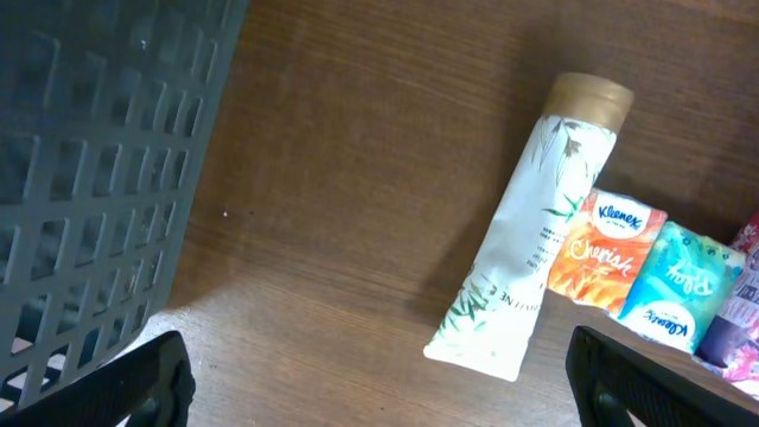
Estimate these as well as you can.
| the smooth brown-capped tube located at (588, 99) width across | 28 mm |
